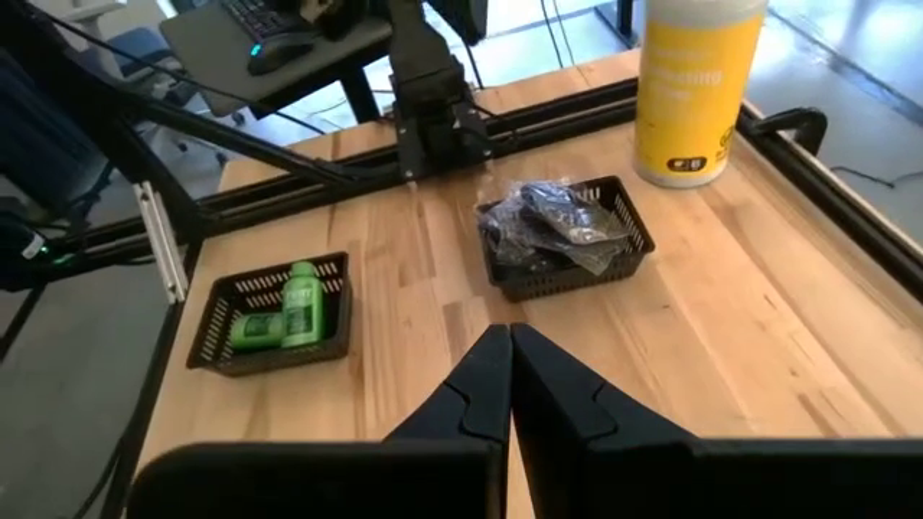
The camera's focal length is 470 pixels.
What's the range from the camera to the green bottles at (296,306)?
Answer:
18.3 inches.
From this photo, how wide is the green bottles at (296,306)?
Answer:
1.6 inches.
